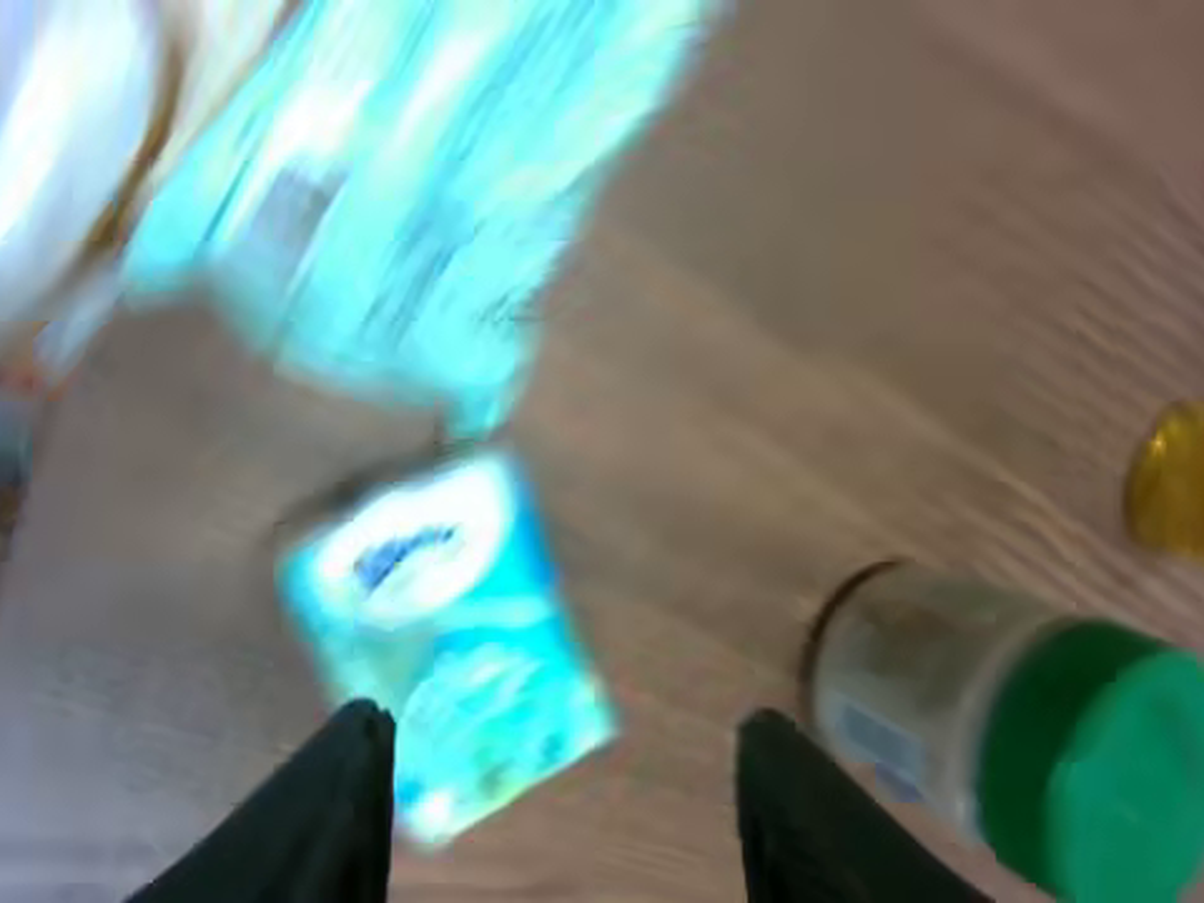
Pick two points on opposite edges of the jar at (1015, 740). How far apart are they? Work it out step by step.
True span ≈ 5.8 cm
Edges: (976, 839), (1066, 613)
Span in the image = √((1066 - 976)² + (839 - 613)²) = 243 px
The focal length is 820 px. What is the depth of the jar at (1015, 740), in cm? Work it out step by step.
Distance = focal length × true span / span in the image = 820 × 5.8 / 243 = 19.6 cm
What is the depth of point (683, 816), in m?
0.231
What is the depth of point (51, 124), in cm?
13.1
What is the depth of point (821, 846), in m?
0.063
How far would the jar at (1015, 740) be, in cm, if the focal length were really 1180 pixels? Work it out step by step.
Distance = focal length × true span / span in the image = 1180 × 5.8 / 243 = 28.2 cm
